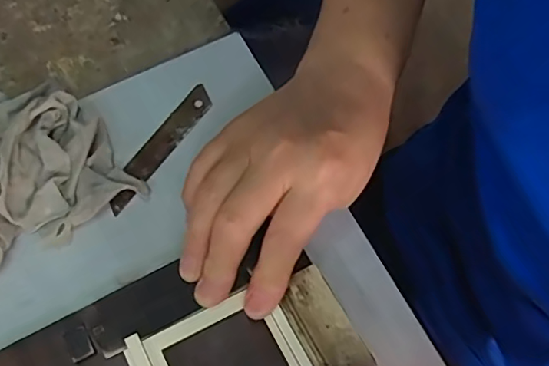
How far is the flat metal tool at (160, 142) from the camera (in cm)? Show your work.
Opposite edges: (207, 91), (109, 205)
Physical size parallel to the image plane ≈ 9.7 cm
Size in the image = √((207 - 109)² + (205 - 91)²) = 150 px
Focal length ≈ 530 px
Distance = focal length · physical size / size in the image = 530 · 9.7 / 150 = 34.3 cm
